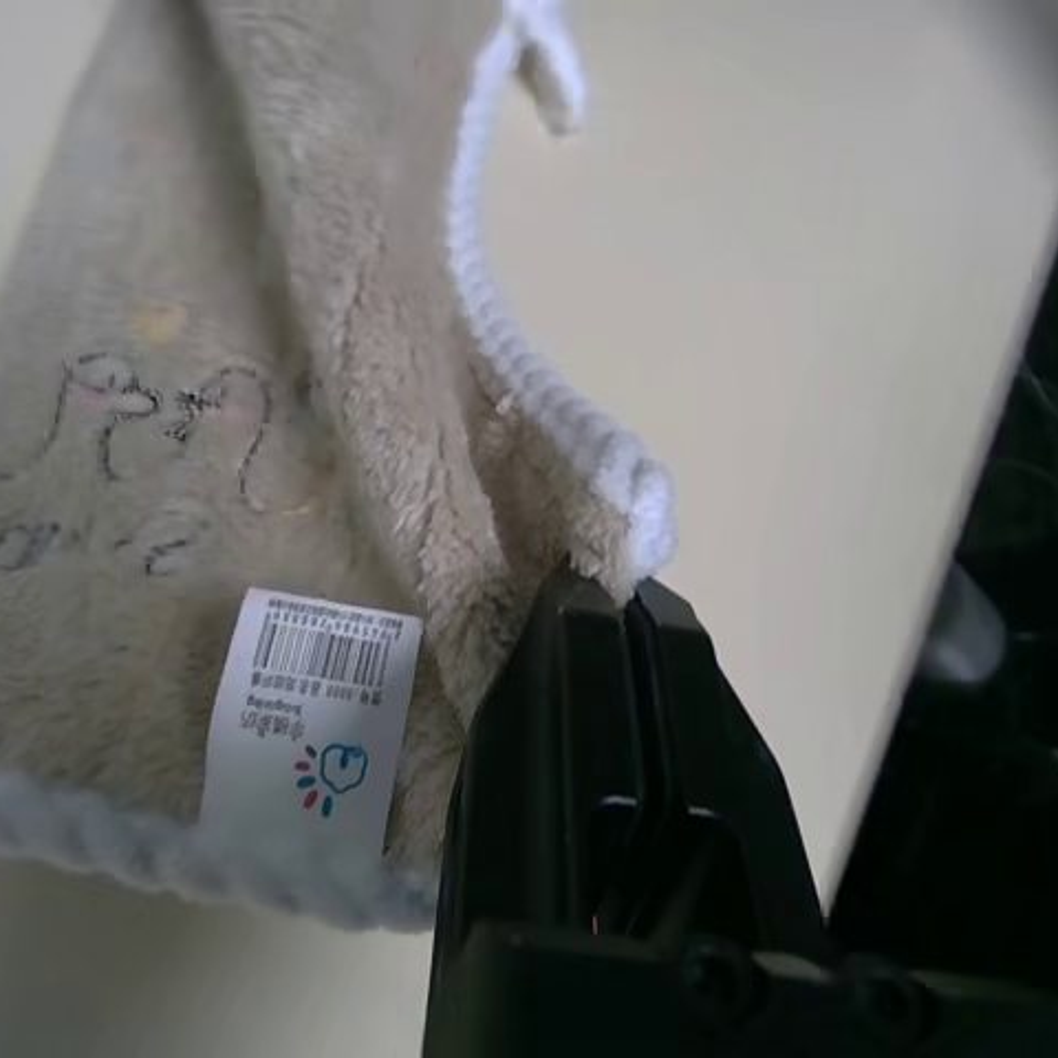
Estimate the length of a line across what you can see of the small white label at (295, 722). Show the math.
Real size ≈ 3.0 cm
Opposite edges: (215, 708), (399, 742)
Size in the image = √((399 − 215)² + (742 − 708)²) = 187 px
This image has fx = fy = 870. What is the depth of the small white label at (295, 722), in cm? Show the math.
Depth = focal length × real size / size in the image = 870 × 3.0 / 187 = 14.0 cm
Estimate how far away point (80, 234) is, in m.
0.187
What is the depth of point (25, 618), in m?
0.161
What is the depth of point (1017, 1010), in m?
0.064
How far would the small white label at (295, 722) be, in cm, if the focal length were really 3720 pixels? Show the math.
Depth = focal length × real size / size in the image = 3720 × 3.0 / 187 = 59.7 cm
